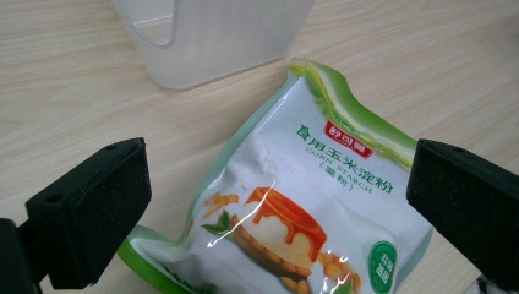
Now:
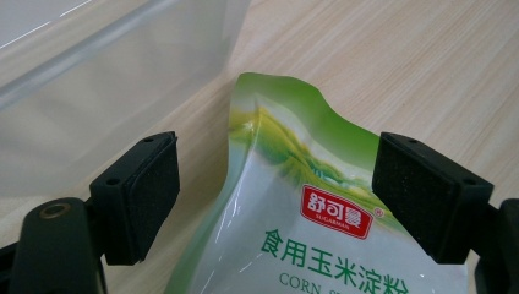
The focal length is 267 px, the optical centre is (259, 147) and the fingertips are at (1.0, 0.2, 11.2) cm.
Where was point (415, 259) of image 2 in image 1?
[401, 177]
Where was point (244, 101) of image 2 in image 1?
[299, 60]
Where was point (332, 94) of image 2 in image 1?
[354, 89]
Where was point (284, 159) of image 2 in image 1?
[318, 96]
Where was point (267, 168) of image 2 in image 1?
[307, 92]
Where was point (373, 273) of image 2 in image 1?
[369, 174]
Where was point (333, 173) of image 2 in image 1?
[348, 124]
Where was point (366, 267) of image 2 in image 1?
[365, 169]
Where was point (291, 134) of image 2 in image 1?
[325, 86]
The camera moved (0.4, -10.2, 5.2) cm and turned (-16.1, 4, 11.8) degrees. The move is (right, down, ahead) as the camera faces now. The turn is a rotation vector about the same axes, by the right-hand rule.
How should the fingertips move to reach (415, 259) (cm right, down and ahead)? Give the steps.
Match in image 1: (401, 177)
Lens distortion: small
Without the rotation = (401, 177) rotated by (16.1, -4, -11.8) degrees = (376, 74)
Disparity in y = 74 - 259 = -185 px
Pixels from centre = 74 - 147 = -73 px
Depth = (focal length × move down - pixels from centre × move ahead) / disparity = (267 × (-10.2) - (-73) × 5.2) / (-185) = (-2723.4 - (-379.6)) / (-185) = -2343.8 / (-185) = 12.7 cm
Right of the camera = (x - centre x) × depth / focal length = (415 - 259) × 12.7 / 267 = 7.4 cm
Down from the camera = (y - centre y) × depth / focal length = (259 - 147) × 12.7 / 267 = 5.3 cm
Offset = (right, down, depth) - fingertips = (7.4, 5.3, 12.7) - (1.0, 0.2, 11.2) = (6.4, 5.1, 1.5) cm
Would the fingertips close on that exact spot? no
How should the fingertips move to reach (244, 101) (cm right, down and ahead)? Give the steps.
Match in image 1: (299, 60)
Lens distortion: small
Without the rotation = (299, 60) rotated by (16.1, -4, -11.8) degrees = (255, -38)
Disparity in y = -38 - 101 = -139 px
Pixels from centre = -38 - 147 = -185 px
Depth = (focal length × move down - pixels from centre × move ahead) / disparity = (267 × (-10.2) - (-185) × 5.2) / (-139) = (-2723.4 - (-962)) / (-139) = -1761.4 / (-139) = 12.7 cm
Right of the camera = (x - centre x) × depth / focal length = (244 - 259) × 12.7 / 267 = -0.7 cm
Down from the camera = (y - centre y) × depth / focal length = (101 - 147) × 12.7 / 267 = -2.2 cm
Offset = (right, down, depth) - fingertips = (-0.7, -2.2, 12.7) - (1.0, 0.2, 11.2) = (-1.7, -2.4, 1.5) cm
Would the fingertips close on that exact spot? no
